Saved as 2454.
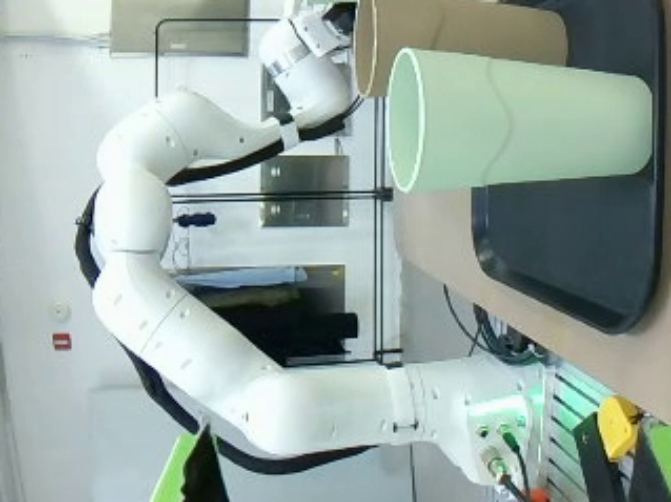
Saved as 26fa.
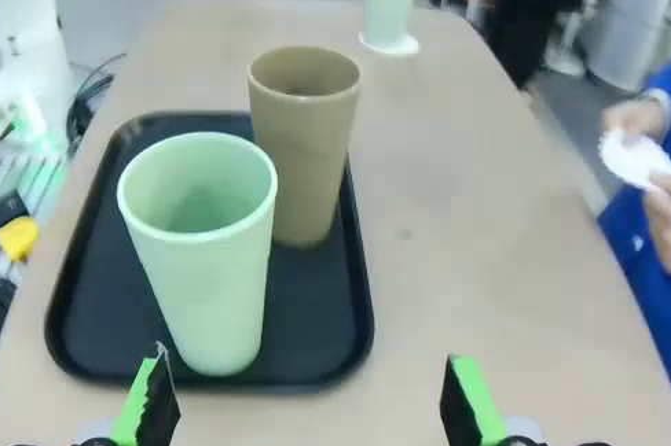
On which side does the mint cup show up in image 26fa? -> Left.
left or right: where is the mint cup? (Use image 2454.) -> Right.
